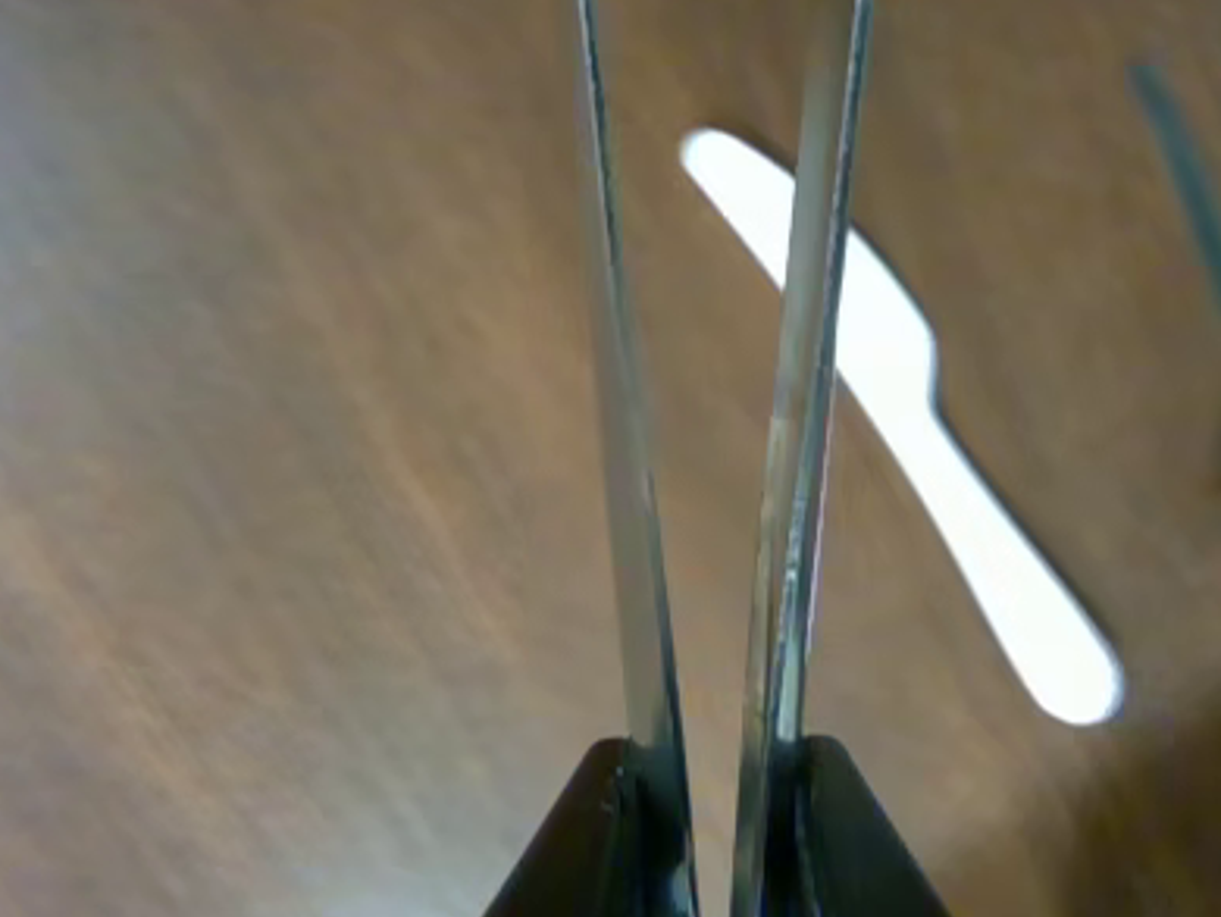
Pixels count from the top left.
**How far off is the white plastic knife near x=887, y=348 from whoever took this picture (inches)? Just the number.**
9.6

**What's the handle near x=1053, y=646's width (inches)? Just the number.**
0.8

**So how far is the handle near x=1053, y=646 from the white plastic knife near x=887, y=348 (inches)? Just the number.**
3.6

